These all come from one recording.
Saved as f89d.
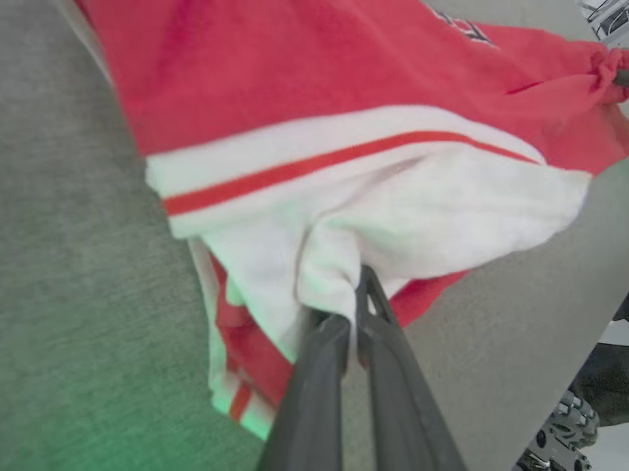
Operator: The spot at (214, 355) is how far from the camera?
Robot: 10.2 cm
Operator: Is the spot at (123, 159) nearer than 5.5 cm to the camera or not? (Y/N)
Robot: N
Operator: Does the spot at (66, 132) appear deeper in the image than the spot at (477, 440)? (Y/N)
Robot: N
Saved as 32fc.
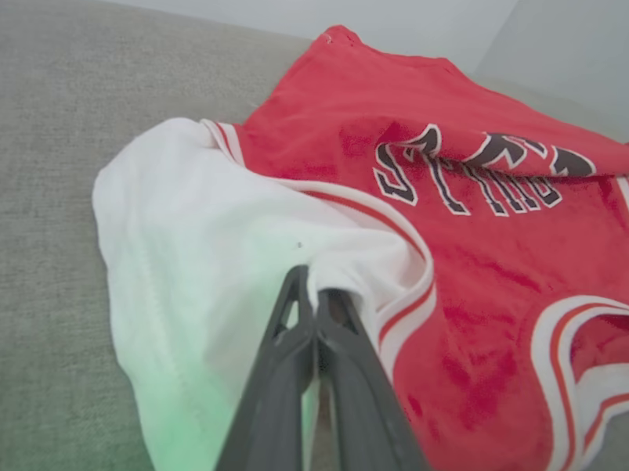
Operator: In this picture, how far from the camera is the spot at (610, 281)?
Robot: 22.3 cm
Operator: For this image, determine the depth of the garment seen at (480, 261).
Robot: 19.4 cm
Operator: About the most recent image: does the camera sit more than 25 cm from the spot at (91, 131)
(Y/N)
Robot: N
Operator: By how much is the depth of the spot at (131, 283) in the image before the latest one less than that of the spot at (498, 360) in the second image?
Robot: 5.4 cm
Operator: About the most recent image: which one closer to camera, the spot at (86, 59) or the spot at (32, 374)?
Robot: the spot at (32, 374)
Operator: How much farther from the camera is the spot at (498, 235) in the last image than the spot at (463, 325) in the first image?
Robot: 6.5 cm
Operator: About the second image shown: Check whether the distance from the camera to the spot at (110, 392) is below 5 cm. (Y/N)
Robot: N
